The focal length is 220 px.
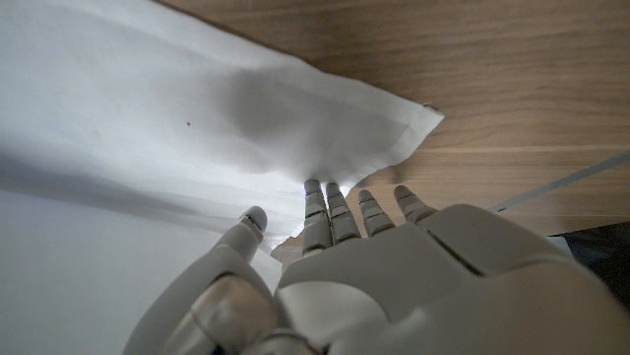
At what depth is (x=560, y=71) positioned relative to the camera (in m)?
0.09
